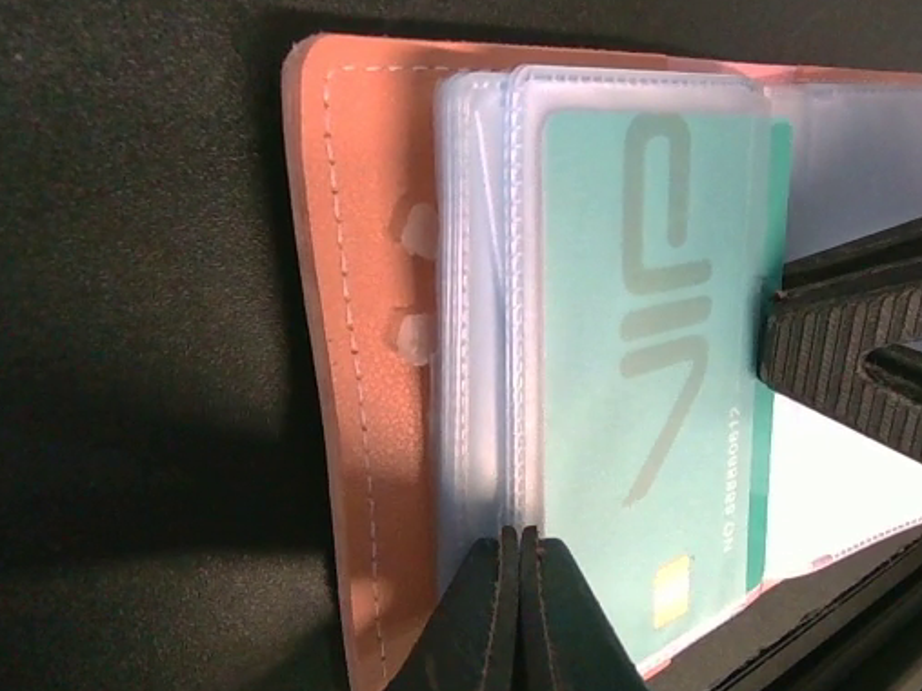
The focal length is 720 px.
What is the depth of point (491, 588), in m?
0.075
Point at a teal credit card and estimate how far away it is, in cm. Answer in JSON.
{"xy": [664, 204], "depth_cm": 9.9}
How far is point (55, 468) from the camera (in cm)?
6.8
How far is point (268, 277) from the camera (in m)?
0.078
